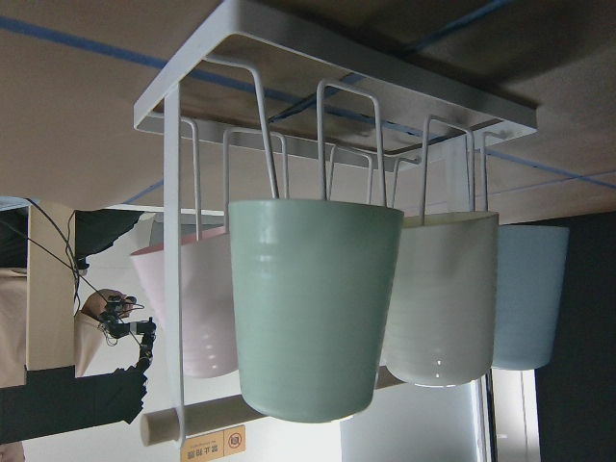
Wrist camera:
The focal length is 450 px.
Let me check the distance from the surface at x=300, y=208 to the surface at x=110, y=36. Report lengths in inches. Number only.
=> 4.6
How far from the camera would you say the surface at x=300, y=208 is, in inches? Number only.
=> 6.3
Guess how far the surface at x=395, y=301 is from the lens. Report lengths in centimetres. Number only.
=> 22.2
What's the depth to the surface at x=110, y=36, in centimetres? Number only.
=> 19.3
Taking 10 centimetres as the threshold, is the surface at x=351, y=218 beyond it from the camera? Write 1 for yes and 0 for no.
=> 1
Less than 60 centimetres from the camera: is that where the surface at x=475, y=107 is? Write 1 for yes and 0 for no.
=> 1
